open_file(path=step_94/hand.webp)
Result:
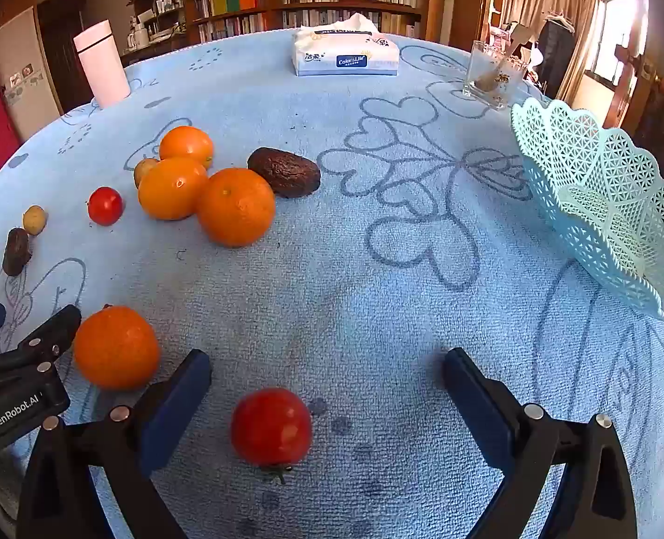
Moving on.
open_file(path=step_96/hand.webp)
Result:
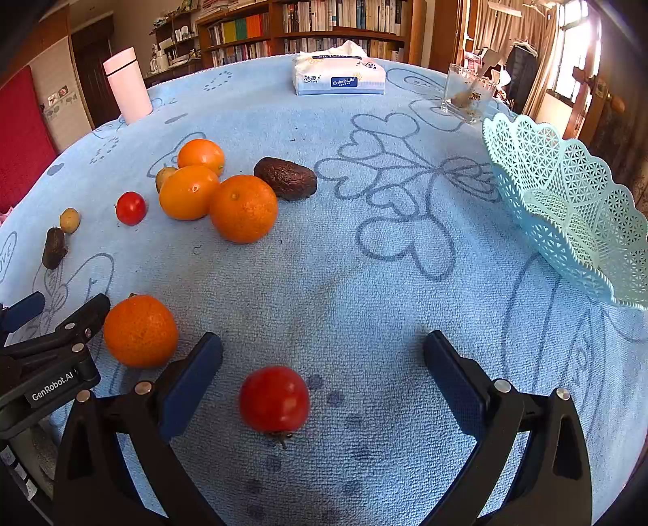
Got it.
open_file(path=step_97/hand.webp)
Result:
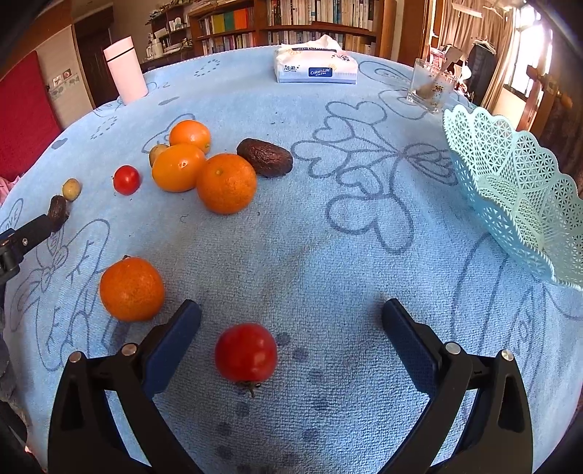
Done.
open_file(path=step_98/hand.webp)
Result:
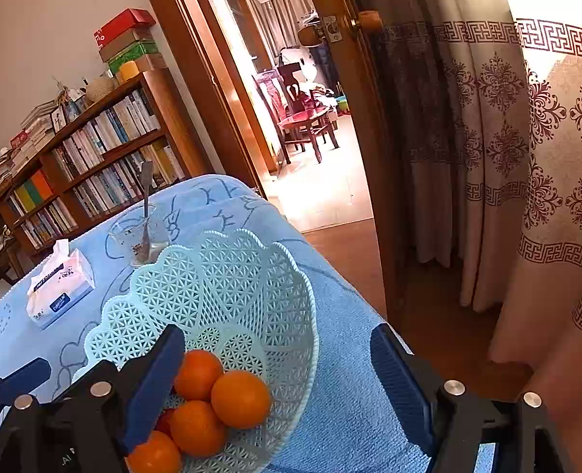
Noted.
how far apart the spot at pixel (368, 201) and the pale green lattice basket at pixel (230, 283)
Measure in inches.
68
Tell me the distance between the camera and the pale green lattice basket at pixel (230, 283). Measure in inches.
10
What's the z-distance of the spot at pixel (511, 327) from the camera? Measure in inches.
22
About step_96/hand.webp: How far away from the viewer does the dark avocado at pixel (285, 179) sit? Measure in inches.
5
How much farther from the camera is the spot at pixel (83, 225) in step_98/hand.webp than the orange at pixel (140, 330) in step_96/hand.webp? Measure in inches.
53
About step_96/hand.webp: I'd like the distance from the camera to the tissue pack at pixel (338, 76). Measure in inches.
10
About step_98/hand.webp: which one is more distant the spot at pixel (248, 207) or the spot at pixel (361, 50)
spot at pixel (361, 50)
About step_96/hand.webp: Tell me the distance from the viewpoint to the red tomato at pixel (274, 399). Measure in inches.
3
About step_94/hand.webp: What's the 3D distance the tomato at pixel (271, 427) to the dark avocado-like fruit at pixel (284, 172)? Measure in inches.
4
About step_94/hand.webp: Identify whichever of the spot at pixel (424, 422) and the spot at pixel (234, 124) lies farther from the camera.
spot at pixel (234, 124)
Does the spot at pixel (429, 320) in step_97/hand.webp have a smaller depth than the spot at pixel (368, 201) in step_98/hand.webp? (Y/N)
Y
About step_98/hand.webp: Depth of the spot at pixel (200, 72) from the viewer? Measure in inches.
45
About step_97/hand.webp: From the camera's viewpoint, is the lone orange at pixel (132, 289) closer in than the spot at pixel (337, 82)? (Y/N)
Y
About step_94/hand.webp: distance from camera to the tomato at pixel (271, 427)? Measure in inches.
3
